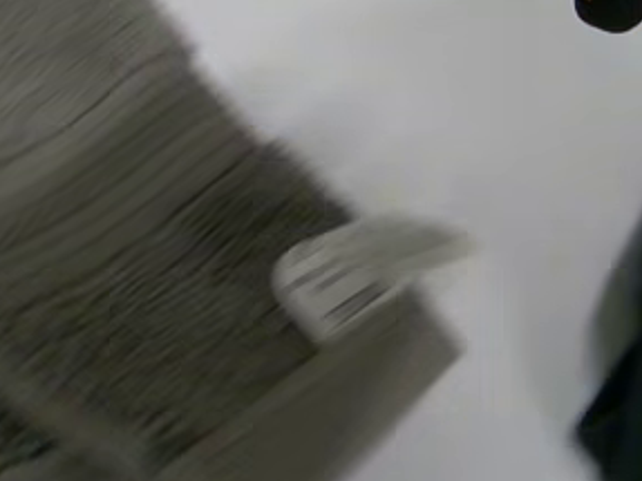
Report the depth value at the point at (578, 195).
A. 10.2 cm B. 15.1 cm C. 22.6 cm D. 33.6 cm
D
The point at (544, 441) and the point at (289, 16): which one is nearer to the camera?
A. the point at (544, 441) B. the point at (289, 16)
A
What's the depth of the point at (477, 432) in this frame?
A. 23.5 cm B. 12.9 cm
A
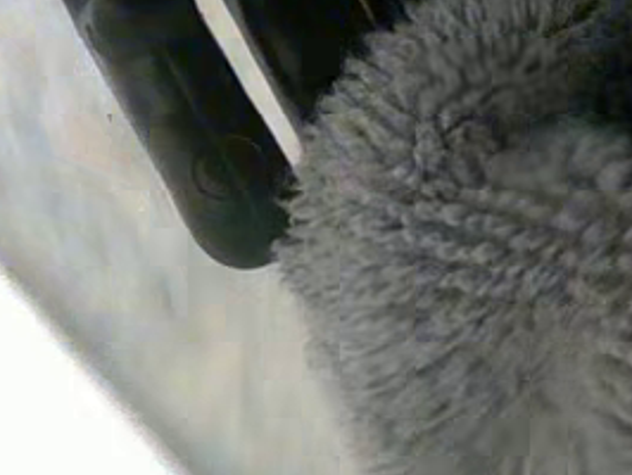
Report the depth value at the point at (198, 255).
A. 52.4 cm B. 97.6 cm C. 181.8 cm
A
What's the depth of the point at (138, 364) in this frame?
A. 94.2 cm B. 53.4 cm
B
